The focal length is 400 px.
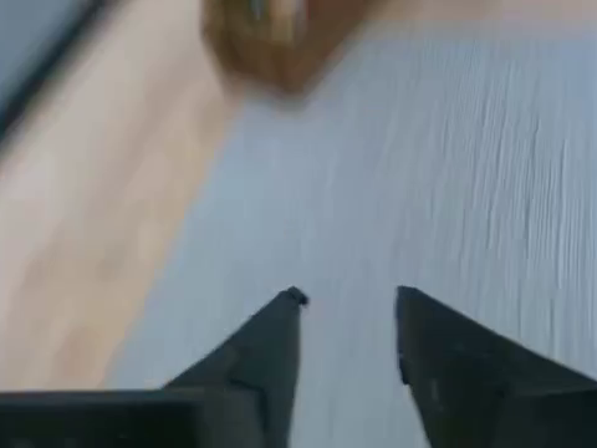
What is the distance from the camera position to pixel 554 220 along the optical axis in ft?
0.73

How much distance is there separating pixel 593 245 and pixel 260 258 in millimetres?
189

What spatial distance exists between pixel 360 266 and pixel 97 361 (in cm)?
16.9

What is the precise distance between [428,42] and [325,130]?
0.382ft

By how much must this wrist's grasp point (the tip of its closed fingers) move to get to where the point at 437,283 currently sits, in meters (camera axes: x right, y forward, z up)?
(0.065, 0.113, -0.013)

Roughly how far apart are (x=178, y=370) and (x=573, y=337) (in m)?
0.21

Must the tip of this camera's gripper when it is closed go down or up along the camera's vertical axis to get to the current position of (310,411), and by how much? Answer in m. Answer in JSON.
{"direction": "down", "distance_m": 0.075}

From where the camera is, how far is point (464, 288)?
0.22 meters

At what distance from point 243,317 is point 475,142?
0.19m

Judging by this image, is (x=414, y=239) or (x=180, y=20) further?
(x=180, y=20)

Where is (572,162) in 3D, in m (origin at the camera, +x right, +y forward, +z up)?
(0.167, 0.240, 0.038)

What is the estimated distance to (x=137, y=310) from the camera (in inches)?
10.10

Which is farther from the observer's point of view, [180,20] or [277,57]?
[180,20]

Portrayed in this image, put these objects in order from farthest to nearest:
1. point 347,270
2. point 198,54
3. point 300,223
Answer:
point 198,54, point 300,223, point 347,270

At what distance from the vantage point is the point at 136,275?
27.0 centimetres

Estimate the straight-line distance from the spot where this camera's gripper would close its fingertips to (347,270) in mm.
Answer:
130

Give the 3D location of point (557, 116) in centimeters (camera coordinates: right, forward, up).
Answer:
(17.0, 25.9, 7.1)

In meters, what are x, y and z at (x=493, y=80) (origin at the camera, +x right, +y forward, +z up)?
(0.141, 0.287, 0.104)

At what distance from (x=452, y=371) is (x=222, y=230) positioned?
218 mm

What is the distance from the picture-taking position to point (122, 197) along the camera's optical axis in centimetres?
31.1

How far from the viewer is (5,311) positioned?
0.919 feet

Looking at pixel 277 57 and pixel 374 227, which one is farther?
pixel 277 57

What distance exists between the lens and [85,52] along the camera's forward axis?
430 millimetres

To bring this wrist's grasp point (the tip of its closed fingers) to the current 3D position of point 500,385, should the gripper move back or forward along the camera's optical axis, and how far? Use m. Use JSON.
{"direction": "back", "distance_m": 0.052}

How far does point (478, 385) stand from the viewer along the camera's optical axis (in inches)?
2.45

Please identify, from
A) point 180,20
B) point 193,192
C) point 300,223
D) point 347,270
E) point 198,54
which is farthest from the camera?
point 180,20

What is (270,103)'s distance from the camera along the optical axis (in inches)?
12.83
